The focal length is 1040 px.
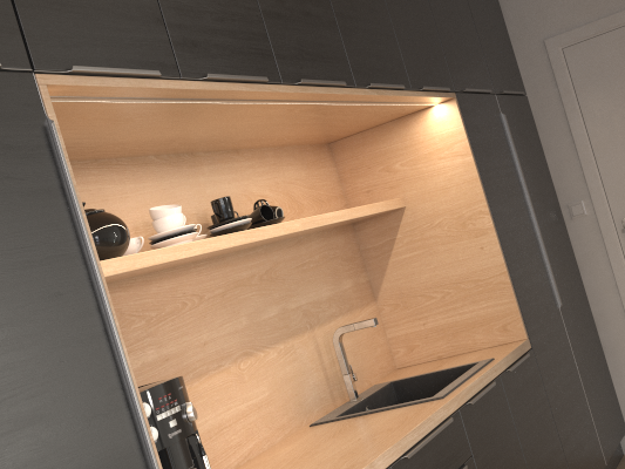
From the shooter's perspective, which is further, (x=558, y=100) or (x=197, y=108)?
(x=558, y=100)

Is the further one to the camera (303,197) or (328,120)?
(303,197)

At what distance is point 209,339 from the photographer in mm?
3309

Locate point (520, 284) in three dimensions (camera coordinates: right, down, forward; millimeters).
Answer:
(864, 210, 4388)

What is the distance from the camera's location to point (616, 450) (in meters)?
5.25

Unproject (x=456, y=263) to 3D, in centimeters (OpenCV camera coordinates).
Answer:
(60, 12, 437)

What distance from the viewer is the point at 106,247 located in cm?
261

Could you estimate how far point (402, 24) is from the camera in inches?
156

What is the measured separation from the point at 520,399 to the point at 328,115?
1312 mm

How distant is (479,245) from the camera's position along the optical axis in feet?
14.2

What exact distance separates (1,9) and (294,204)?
226 cm

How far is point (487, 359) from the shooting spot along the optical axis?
3.98m

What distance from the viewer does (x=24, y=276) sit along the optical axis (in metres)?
1.78

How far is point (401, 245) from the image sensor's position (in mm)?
4464

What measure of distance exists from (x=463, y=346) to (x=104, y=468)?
276 centimetres

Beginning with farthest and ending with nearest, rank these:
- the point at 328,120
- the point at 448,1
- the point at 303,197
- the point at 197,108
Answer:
the point at 448,1 → the point at 303,197 → the point at 328,120 → the point at 197,108

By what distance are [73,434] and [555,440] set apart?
113 inches

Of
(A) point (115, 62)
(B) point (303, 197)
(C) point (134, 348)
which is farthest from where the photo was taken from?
(B) point (303, 197)

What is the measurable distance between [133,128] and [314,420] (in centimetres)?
148

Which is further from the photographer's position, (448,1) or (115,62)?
(448,1)

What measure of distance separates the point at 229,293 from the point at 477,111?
1.60m

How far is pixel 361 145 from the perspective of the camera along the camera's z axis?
4.50 m

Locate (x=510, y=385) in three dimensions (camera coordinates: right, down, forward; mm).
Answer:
(742, 566, 3922)
